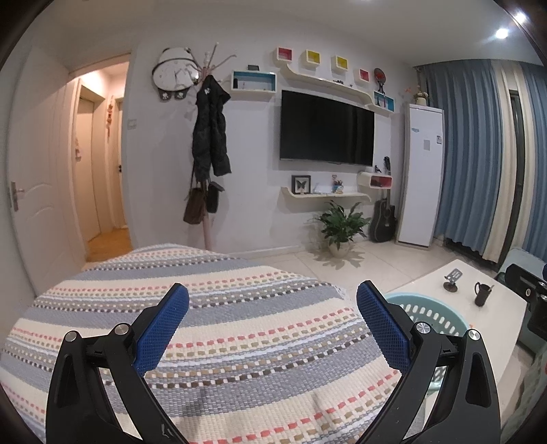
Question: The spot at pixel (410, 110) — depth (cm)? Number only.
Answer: 180

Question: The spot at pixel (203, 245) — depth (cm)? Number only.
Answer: 180

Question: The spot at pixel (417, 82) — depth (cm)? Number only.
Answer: 203

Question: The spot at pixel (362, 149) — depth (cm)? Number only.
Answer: 198

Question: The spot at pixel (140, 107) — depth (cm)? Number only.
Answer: 126

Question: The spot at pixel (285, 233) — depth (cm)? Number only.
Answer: 203

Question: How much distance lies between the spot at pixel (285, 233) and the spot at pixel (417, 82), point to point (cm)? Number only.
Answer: 302

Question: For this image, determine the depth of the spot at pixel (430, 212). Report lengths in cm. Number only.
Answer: 200

